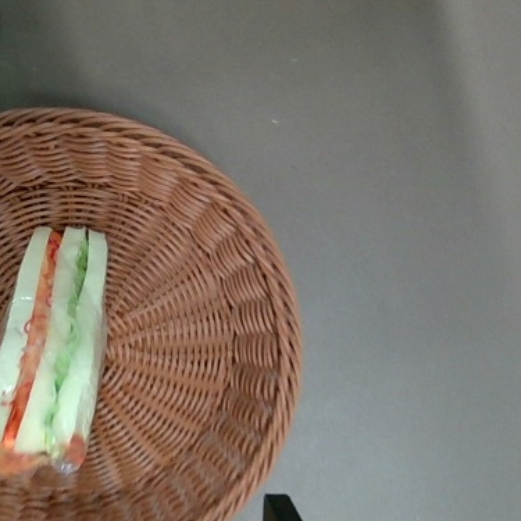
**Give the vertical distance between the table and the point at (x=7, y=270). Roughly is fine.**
20 mm

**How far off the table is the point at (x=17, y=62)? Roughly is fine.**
0 mm

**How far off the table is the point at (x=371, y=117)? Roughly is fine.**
0 mm

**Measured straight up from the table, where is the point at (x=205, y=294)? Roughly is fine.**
19 mm

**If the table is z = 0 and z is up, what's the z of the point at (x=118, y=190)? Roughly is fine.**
19 mm

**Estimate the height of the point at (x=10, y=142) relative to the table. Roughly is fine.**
55 mm

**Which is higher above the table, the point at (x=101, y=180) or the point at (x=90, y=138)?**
The point at (x=90, y=138)

